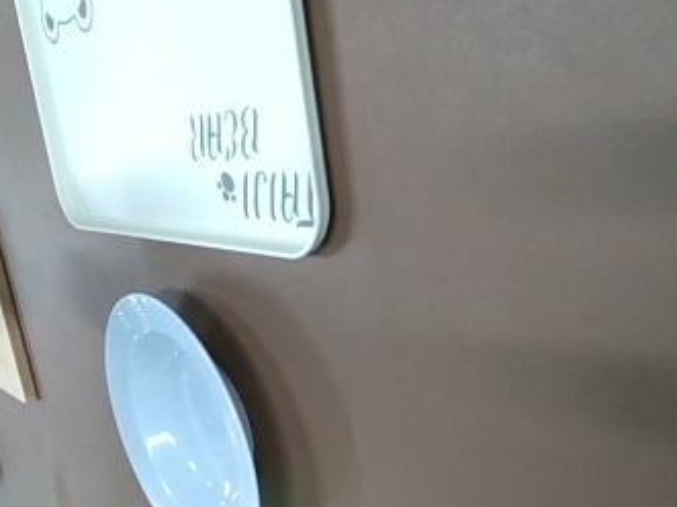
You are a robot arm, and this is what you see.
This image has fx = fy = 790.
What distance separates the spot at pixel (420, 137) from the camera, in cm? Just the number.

36.7

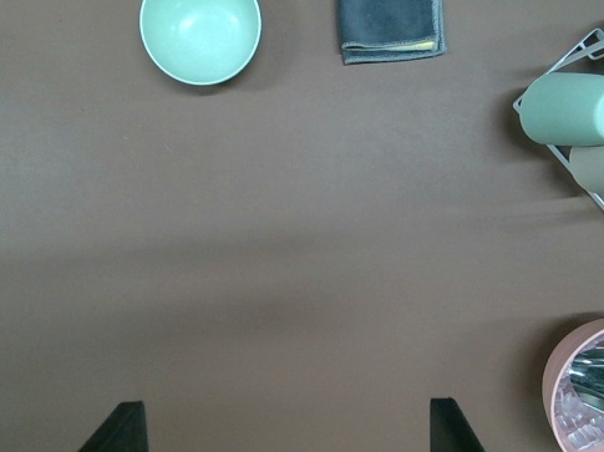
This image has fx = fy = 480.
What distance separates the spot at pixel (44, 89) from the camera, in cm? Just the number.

61.2

